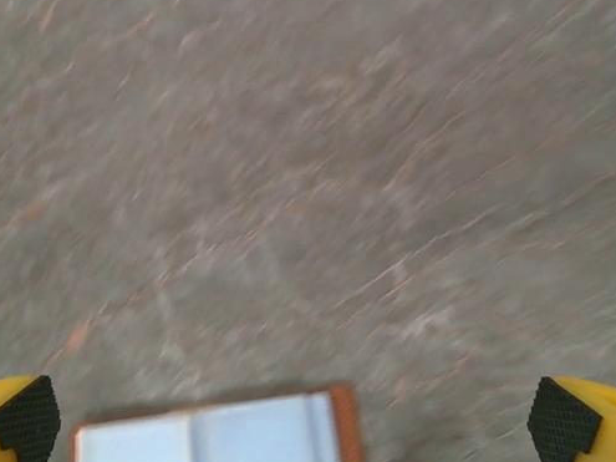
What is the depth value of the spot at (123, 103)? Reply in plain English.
The estimated depth of the spot at (123, 103) from the camera is 33.2 cm.
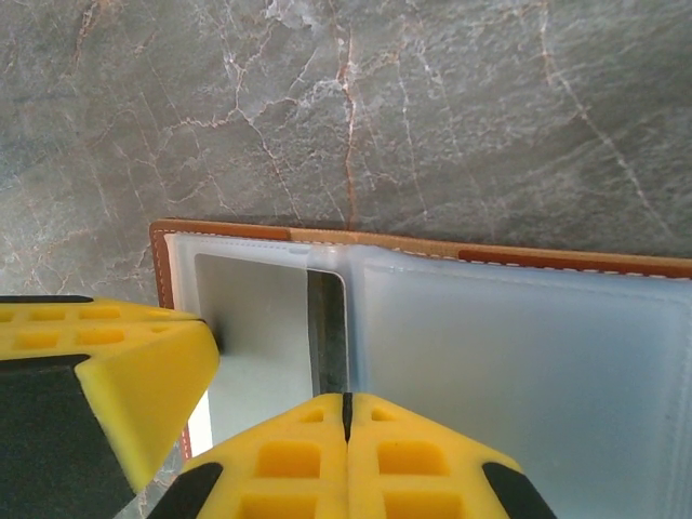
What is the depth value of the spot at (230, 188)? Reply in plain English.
The estimated depth of the spot at (230, 188) from the camera is 11.5 cm.
